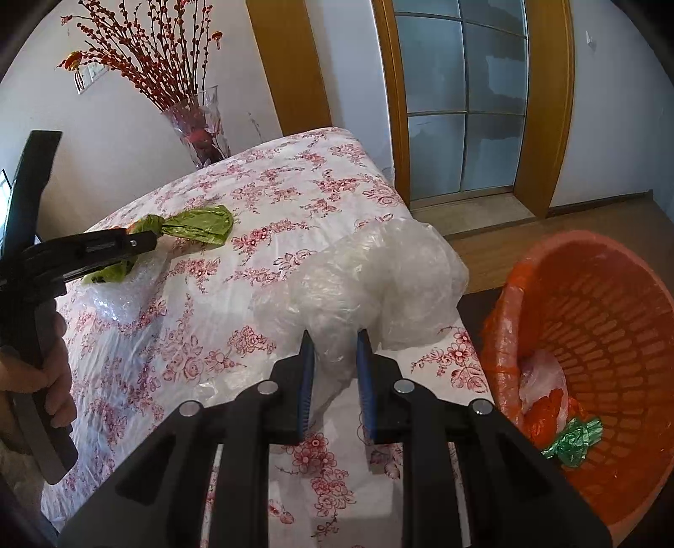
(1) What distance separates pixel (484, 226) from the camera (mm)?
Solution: Somewhere near 1239mm.
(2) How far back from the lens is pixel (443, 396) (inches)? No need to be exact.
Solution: 4in.
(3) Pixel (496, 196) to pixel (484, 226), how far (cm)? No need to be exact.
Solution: About 36cm, straight-line.
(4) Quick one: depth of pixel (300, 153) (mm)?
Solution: Close to 340mm.
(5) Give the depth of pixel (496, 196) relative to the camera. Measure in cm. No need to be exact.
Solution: Approximately 139cm.
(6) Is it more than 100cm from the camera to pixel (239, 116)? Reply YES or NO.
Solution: NO
